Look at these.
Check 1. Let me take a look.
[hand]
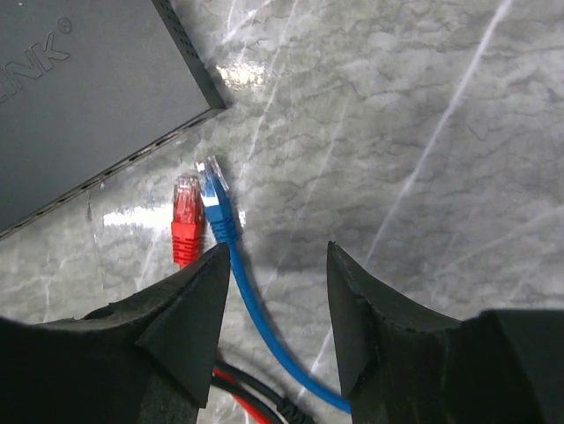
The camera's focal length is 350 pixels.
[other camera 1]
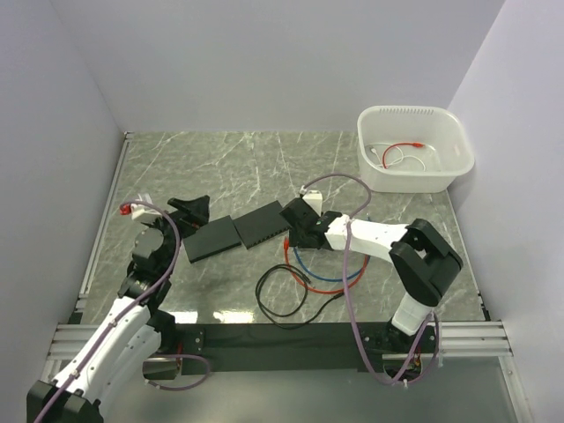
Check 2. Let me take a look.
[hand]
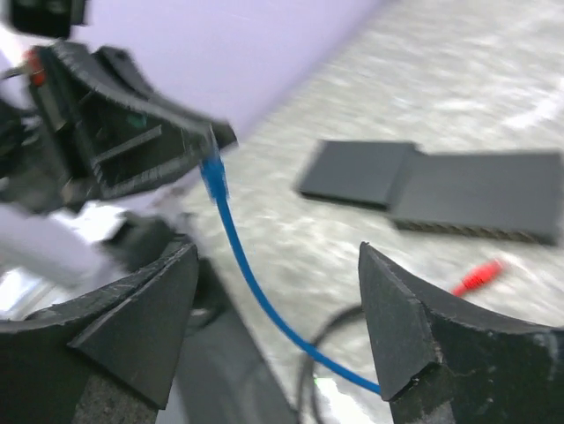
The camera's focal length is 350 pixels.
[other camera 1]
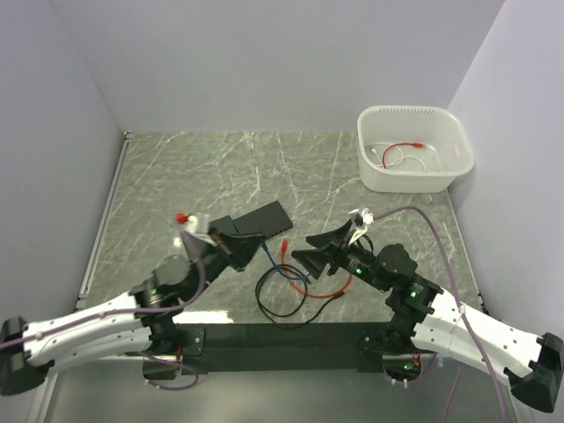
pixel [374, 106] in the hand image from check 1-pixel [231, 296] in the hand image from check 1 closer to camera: pixel [374, 106] in the hand image from check 1
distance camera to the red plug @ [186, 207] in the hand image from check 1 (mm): 166
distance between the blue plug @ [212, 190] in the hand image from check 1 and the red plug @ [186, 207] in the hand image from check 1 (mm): 16
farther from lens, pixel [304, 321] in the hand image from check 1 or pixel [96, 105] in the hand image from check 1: pixel [304, 321] in the hand image from check 1
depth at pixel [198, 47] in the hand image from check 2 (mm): 678
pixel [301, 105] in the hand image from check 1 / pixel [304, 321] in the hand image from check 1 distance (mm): 112
